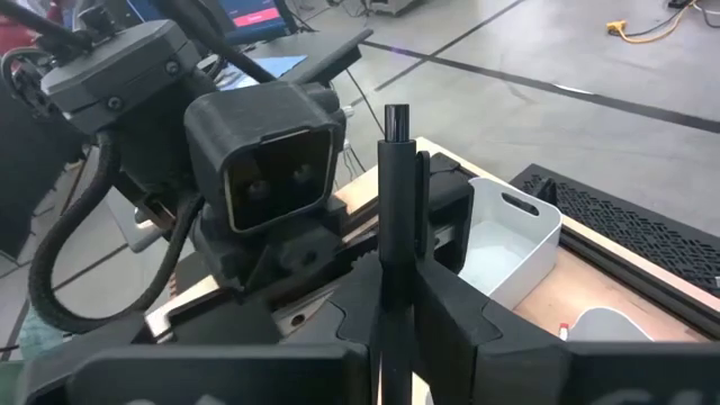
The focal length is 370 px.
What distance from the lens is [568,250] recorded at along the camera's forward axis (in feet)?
1.521

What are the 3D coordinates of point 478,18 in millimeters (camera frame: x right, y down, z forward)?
(1114, -1775, 3476)

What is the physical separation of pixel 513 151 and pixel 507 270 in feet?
5.509

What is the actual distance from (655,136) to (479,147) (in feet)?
2.647

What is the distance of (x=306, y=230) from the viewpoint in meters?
0.151

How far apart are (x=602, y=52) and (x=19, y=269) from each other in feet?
15.397

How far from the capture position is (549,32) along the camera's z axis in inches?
109.76

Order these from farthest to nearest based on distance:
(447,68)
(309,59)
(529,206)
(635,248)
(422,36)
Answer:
(422,36), (447,68), (309,59), (635,248), (529,206)

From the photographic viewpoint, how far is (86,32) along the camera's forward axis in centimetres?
15.5

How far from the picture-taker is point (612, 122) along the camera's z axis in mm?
1867

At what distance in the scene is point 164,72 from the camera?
15.2cm

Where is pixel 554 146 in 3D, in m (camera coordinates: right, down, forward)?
(0.999, -0.299, 1.895)

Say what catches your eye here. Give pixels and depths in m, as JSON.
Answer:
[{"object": "black pen", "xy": [396, 181], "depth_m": 0.095}]

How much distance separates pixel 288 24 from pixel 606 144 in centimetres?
169.9

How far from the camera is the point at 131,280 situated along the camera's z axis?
7.476 feet

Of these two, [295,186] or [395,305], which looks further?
[295,186]

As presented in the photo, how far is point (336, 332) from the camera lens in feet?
0.205

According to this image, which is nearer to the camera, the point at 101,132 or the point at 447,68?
the point at 101,132
